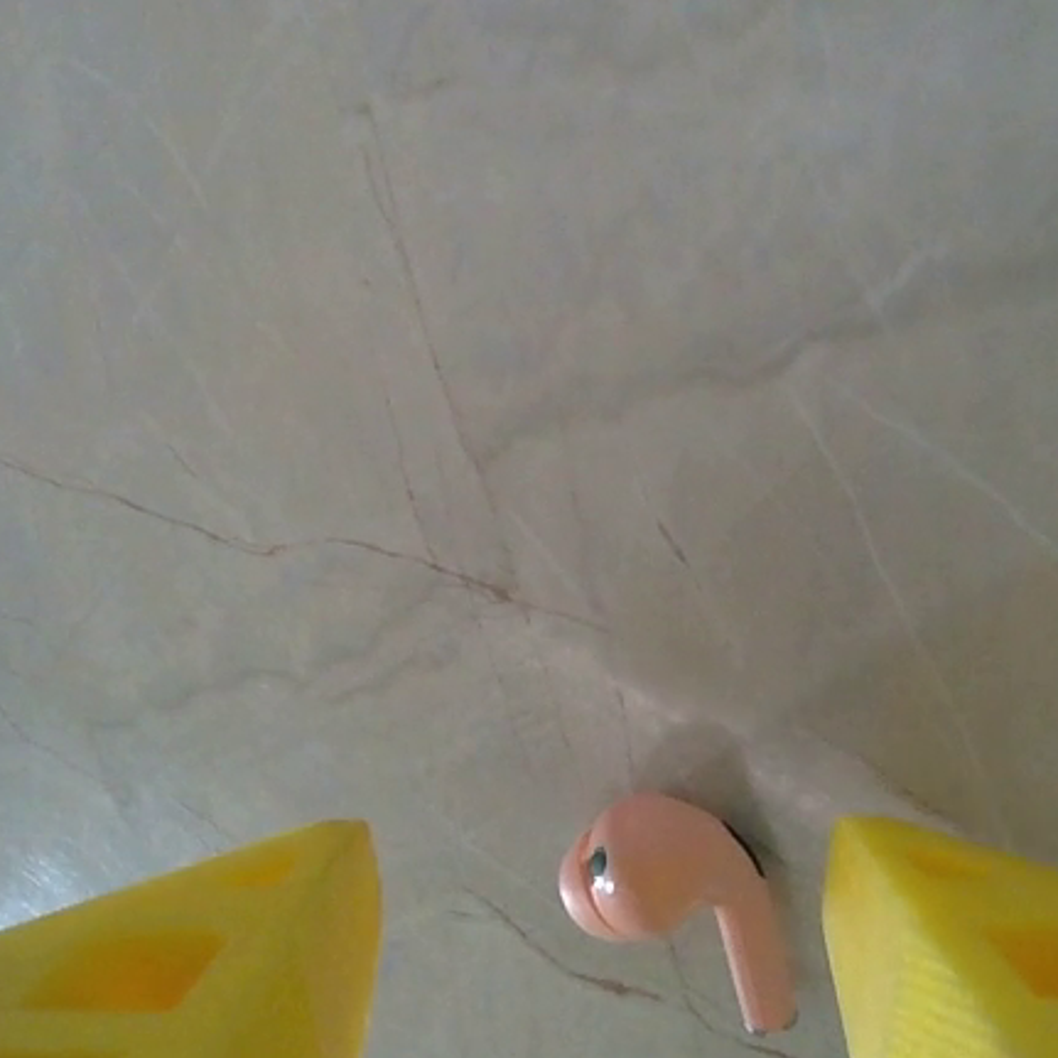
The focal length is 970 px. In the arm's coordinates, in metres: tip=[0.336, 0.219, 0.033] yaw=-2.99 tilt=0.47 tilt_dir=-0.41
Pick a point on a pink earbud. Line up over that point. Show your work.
Pink earbud: pixel (656, 857)
Spot straight below the gripper: (662, 781)
Offset right in the picture ≈ 0.001 m
Offset up in the picture ≈ -0.006 m
Picture right, in the arm's axes = (cos(yaw), sin(yaw)) = (cos(-2.99), sin(-2.99)) = (-0.989, -0.151)
Picture up, in the arm's axes = (-sin(yaw), cos(yaw)) = (0.151, -0.989)
Move = offset right * picture right + offset up * picture up = 0.001 * (-0.989, -0.151) + (-0.006) * (0.151, -0.989) = (-0.002, 0.006) m
Target = tip + move = (0.336, 0.219) + (-0.002, 0.006) = (0.334, 0.225) m
Length of the move = sqrt((-0.002)^2 + 0.006^2) = 0.006 m
Lined up already (within 0.02 m)? 0.006 < 0.02, so yes
